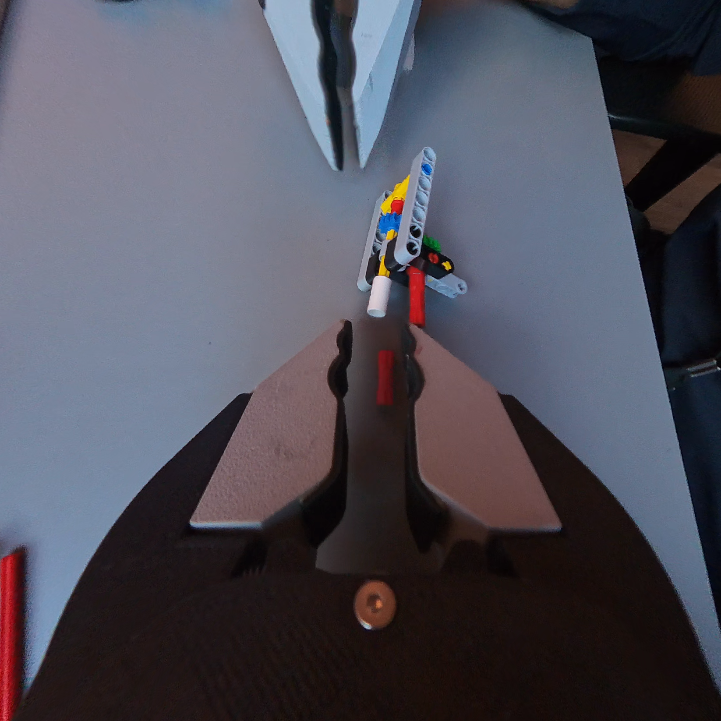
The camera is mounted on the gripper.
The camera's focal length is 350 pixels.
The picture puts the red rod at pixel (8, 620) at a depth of 11 cm.
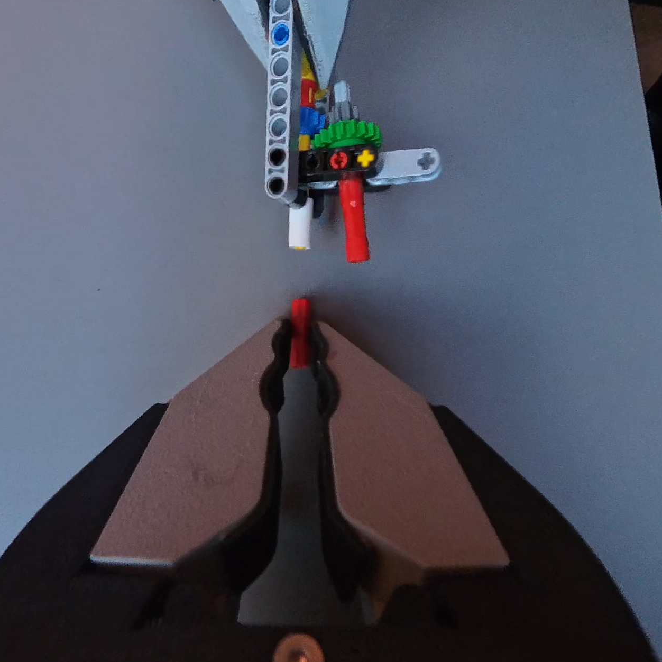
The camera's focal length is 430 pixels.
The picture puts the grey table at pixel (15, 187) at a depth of 15 cm.
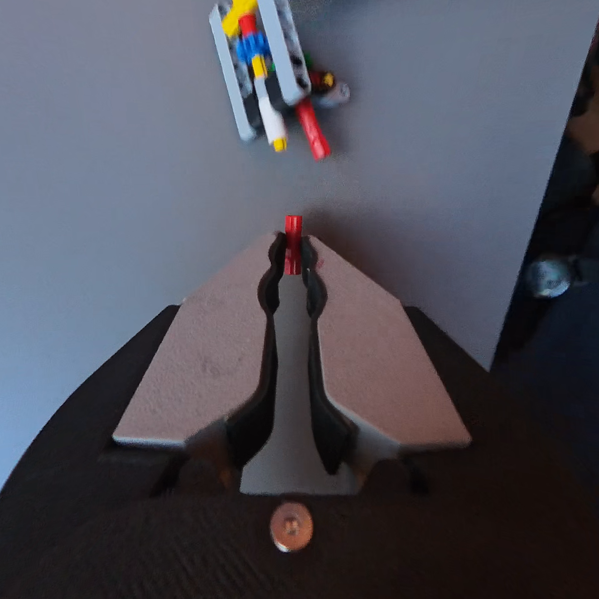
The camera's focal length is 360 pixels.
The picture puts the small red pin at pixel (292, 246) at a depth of 13 cm.
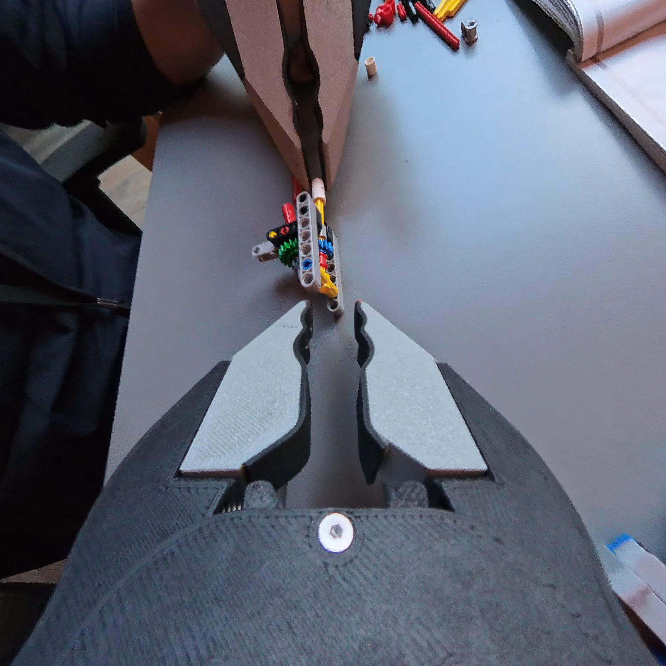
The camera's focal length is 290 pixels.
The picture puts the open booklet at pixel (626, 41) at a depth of 15 cm.
